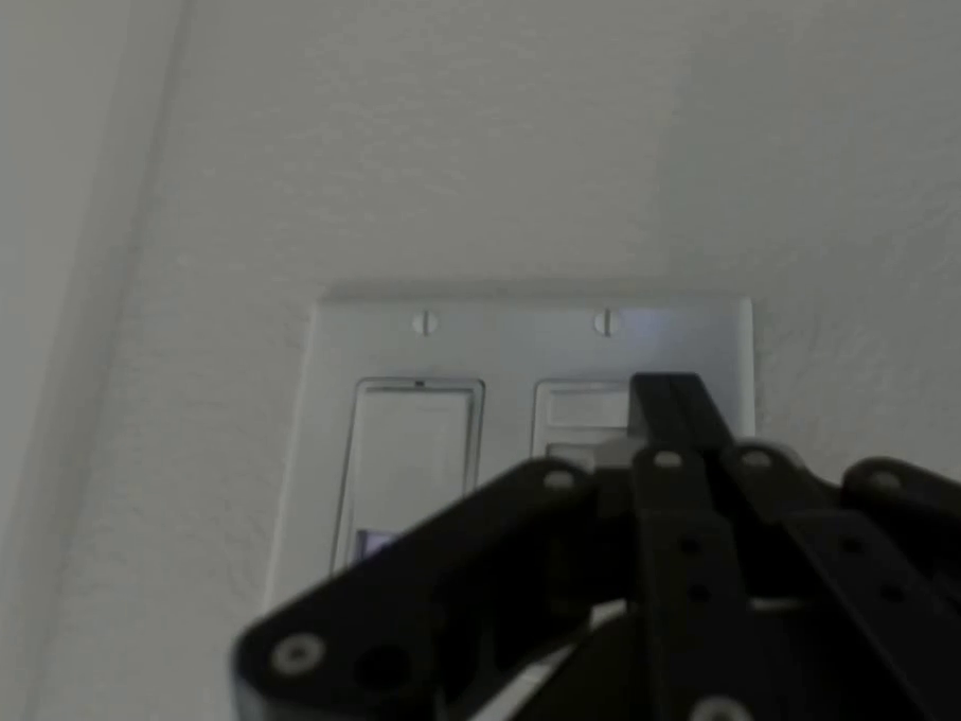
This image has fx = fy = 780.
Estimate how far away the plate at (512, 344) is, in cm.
19.3
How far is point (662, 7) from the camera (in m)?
0.221
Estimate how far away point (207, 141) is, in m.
0.236
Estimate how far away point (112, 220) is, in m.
0.230
